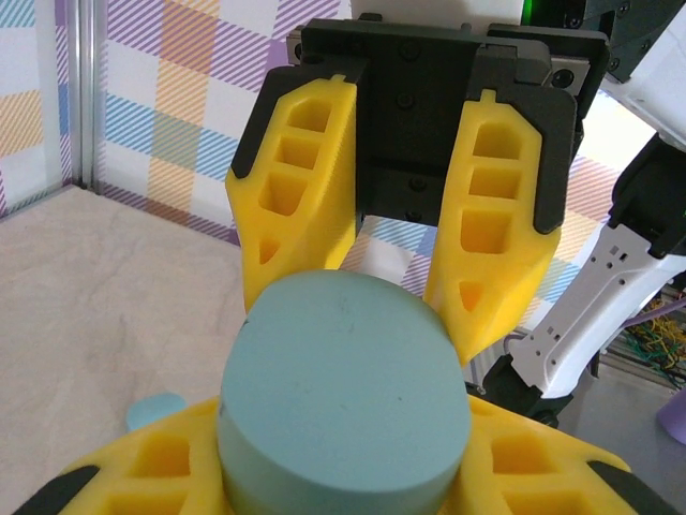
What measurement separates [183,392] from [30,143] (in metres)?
0.493

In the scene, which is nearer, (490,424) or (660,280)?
(490,424)

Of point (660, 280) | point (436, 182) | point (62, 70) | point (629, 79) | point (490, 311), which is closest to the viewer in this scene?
point (490, 311)

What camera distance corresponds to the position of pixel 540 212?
0.088 meters

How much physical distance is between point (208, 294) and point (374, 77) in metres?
0.562

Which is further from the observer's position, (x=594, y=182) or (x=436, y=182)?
(x=594, y=182)

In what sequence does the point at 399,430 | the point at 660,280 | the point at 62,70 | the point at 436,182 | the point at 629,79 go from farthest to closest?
the point at 62,70 → the point at 660,280 → the point at 629,79 → the point at 436,182 → the point at 399,430

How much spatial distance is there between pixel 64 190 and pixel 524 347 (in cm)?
77.6

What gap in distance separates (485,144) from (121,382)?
0.496 meters

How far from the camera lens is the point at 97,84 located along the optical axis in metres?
0.719

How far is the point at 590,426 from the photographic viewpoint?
65.7cm

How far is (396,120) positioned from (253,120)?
0.049m

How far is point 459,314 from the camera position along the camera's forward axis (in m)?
0.083

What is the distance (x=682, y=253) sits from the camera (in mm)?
353

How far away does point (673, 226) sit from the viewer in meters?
0.347

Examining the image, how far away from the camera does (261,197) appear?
99 millimetres

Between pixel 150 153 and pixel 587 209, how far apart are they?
78.8 centimetres

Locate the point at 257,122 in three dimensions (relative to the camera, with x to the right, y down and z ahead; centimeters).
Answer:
(-2.0, -3.5, 10.8)

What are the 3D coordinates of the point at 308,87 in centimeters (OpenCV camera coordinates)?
(-0.8, -4.5, 11.1)

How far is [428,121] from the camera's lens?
132 millimetres

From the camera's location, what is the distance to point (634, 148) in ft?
2.144

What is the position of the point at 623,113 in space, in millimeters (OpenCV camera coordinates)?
(434, -221, 631)

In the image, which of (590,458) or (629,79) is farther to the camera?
(629,79)
